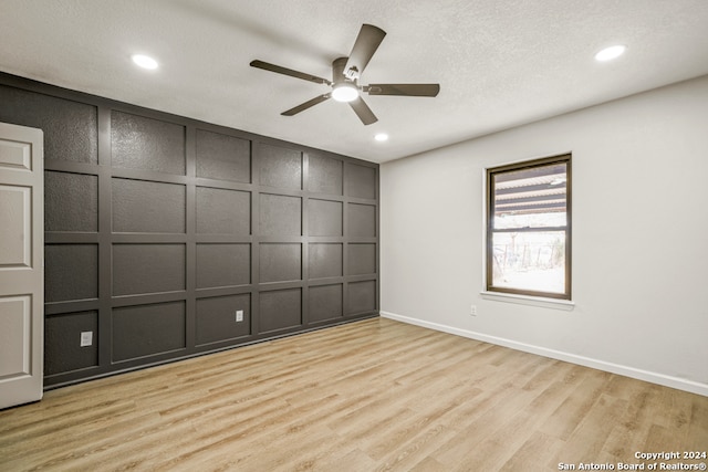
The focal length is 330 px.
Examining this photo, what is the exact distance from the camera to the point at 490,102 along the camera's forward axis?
3.24 metres

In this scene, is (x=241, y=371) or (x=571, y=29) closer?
(x=571, y=29)

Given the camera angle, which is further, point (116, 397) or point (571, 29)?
point (116, 397)

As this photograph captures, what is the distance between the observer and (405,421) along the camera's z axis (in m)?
2.34

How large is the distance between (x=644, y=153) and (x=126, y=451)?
468cm

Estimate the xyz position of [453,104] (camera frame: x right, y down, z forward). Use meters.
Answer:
(0.99, -1.32, 3.29)

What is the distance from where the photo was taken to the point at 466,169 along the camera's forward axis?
4.45 meters

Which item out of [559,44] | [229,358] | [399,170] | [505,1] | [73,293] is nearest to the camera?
[505,1]

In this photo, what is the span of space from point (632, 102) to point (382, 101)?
236 centimetres

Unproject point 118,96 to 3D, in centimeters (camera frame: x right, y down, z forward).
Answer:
(-222, -132, 310)

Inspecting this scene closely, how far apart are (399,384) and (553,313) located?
77.4 inches

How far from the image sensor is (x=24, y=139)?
8.40ft

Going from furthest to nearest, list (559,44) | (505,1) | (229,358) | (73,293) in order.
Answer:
(229,358)
(73,293)
(559,44)
(505,1)

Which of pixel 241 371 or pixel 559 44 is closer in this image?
pixel 559 44

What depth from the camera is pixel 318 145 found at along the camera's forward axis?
4.68 m

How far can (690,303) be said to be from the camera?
2.79m

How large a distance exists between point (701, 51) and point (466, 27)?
1808 mm

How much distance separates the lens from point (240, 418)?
7.80 ft

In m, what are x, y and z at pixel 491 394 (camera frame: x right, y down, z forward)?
(1.16, 1.33, 2.76)

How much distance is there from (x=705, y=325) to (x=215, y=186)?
4846 millimetres

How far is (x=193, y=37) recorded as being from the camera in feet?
7.35

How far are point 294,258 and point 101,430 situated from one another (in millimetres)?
2684

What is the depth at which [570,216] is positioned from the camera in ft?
11.6
